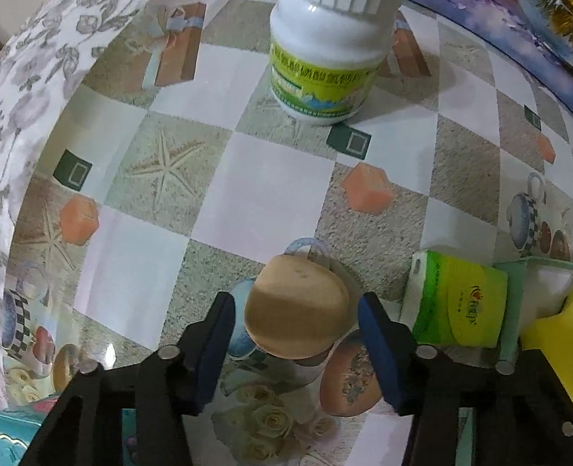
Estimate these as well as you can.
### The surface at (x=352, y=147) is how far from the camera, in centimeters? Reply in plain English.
Along the camera's viewing axis, the surface at (x=352, y=147) is 15.8 centimeters out.

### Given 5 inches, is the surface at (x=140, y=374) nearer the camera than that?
yes

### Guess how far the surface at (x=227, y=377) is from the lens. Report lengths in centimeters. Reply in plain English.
The estimated depth of the surface at (x=227, y=377) from the camera is 13.3 centimeters.

